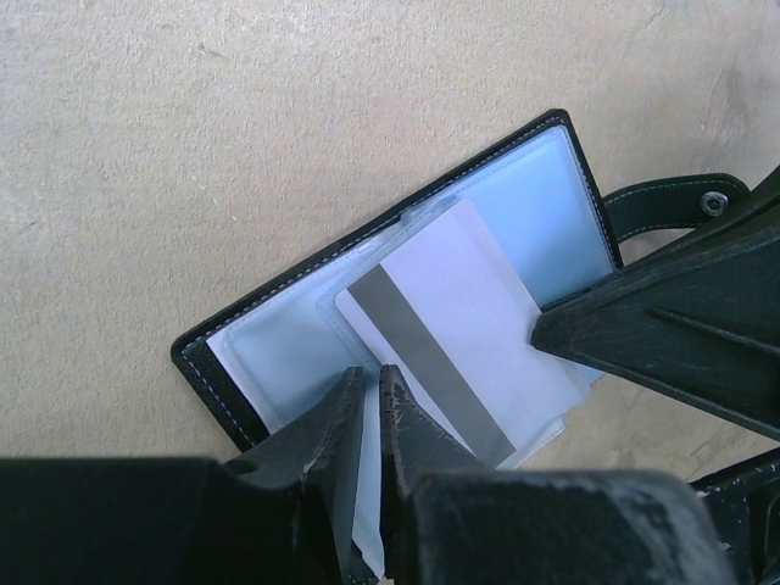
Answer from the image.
- Q: how far are the fingertips from the white card at 451,306?
- ~3.6 cm
